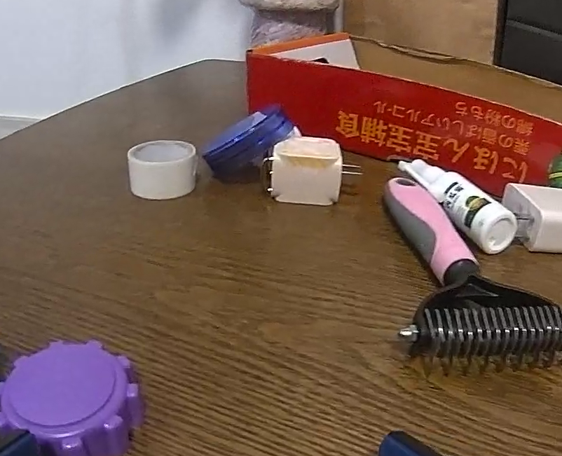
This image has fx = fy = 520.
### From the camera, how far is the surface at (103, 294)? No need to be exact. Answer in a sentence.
Judging by eye, the surface at (103, 294) is 23 centimeters from the camera.

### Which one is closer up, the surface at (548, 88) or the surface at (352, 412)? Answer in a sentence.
In this photo, of the surface at (548, 88) and the surface at (352, 412), the one closer to the camera is the surface at (352, 412).

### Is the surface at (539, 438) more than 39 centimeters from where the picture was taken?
no

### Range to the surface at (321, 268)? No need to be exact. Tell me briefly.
The surface at (321, 268) is at a depth of 26 centimeters.

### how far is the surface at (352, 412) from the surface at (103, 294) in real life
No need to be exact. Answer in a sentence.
From the surface at (103, 294) to the surface at (352, 412) it is 13 centimeters.

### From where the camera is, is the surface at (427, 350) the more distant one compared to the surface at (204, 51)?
no

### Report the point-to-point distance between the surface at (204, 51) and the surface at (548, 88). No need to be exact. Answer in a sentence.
The direct distance between the surface at (204, 51) and the surface at (548, 88) works out to 53 centimeters.

